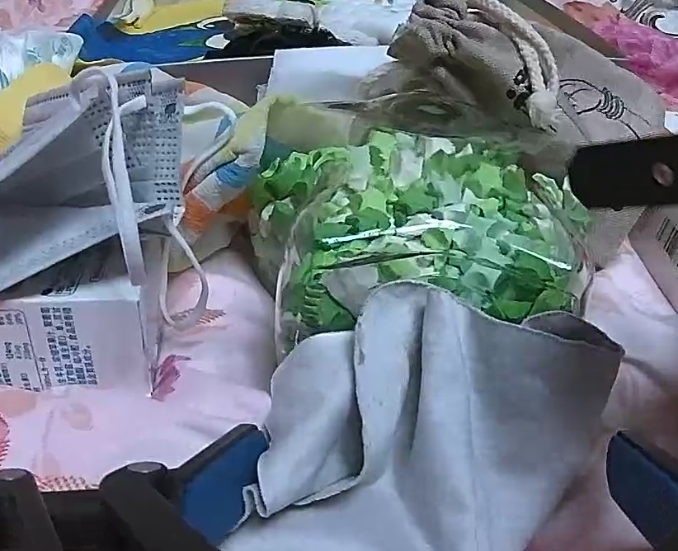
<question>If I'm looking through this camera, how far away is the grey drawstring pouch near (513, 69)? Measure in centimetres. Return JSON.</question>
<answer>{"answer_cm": 24.3}</answer>
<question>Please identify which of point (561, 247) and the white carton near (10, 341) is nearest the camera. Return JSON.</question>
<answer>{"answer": "white carton near (10, 341)"}</answer>
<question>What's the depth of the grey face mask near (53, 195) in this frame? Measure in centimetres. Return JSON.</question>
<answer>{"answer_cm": 16.9}</answer>
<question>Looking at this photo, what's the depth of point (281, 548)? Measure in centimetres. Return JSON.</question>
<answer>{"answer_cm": 13.4}</answer>
